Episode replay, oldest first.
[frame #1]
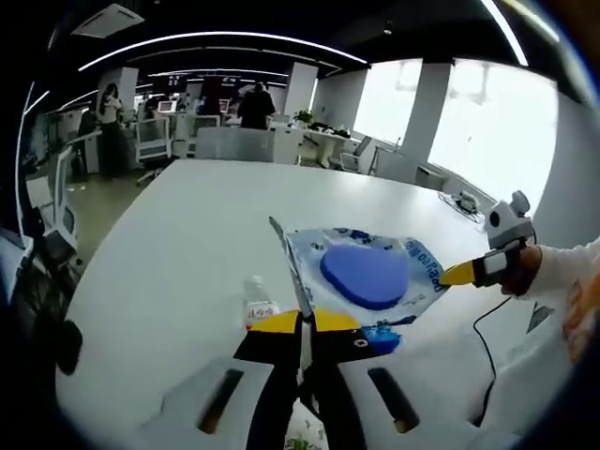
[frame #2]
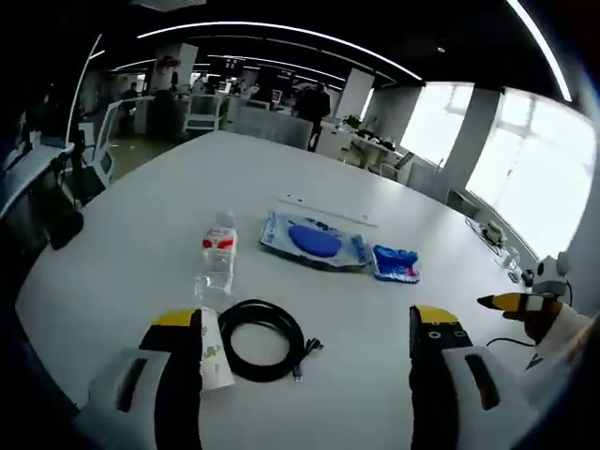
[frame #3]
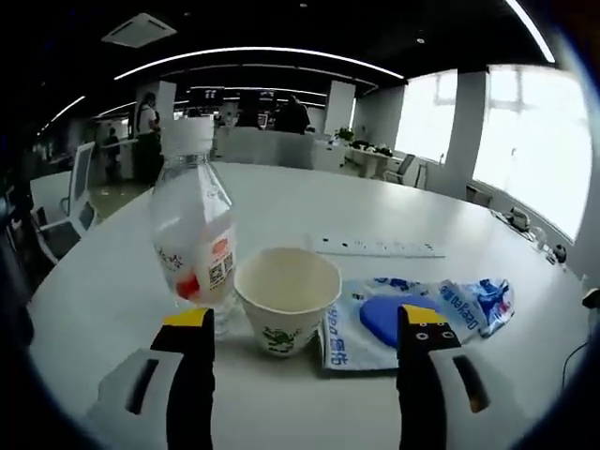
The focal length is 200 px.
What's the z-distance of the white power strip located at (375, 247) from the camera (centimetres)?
33.7
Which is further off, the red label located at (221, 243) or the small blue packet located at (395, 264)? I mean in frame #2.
small blue packet
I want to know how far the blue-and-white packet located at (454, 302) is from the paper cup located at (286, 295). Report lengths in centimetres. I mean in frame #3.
22.2
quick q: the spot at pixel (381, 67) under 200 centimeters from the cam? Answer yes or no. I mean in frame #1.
No.
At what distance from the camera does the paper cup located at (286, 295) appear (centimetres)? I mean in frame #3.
15.8
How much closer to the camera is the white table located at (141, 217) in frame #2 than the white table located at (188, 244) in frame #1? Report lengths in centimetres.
8.2
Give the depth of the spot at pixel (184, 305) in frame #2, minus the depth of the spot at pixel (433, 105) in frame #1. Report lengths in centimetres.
-189.8
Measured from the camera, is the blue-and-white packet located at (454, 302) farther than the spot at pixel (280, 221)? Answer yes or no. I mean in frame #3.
No.
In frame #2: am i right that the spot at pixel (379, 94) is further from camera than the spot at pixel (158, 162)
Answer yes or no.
Yes.
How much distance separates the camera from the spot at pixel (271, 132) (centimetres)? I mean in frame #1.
100.8
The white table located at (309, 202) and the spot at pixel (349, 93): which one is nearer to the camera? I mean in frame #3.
white table located at (309, 202)
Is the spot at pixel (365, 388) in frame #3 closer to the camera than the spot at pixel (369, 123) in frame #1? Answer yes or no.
Yes.
